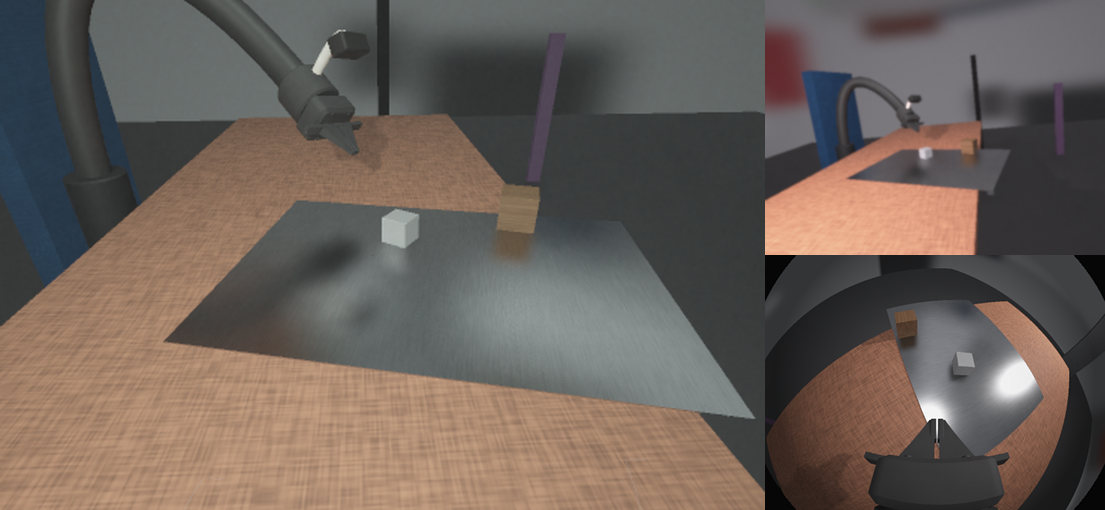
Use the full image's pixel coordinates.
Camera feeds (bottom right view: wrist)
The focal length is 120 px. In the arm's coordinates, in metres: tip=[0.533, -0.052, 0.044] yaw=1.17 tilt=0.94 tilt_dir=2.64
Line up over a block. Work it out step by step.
Block: at (906, 323)
Spot straight below the gripper: (930, 425)
Gap right in the image ≈ -0.059 m
Gap up in the image ≈ 0.189 m
Image right, in the arm's axes = (cos(yaw), sin(yaw)) = (cos(1.17), sin(1.17)) = (0.390, 0.921)
Image up, in the arm's axes = (-sin(yaw), cos(yaw)) = (-0.921, 0.390)
Move = gap right × image right + gap up × image up = -0.059 × (0.390, 0.921) + 0.189 × (-0.921, 0.390) = (-0.197, 0.019) m
Goal = tip + move = (0.533, -0.052) + (-0.197, 0.019) = (0.336, -0.033) m
Distance to move = √((-0.197)² + 0.019²) = 0.198 m
Lined up already (within 0.02 m)? 0.198 ≥ 0.02, so no
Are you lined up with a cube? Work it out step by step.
Cube: at (963, 363)
Spot straight below the gripper: (930, 425)
Gap right in the image ≈ 0.052 m
Gap up in the image ≈ 0.100 m
Image right, in the arm's axes = (cos(yaw), sin(yaw)) = (cos(1.17), sin(1.17)) = (0.390, 0.921)
Image up, in the arm's axes = (-sin(yaw), cos(yaw)) = (-0.921, 0.390)
Move = gap right × image right + gap up × image up = 0.052 × (0.390, 0.921) + 0.100 × (-0.921, 0.390) = (-0.072, 0.087) m
Goal = tip + move = (0.533, -0.052) + (-0.072, 0.087) = (0.461, 0.035) m
Distance to move = √((-0.072)² + 0.087²) = 0.113 m
Lined up (within 0.02 m)? 0.113 ≥ 0.02, so no
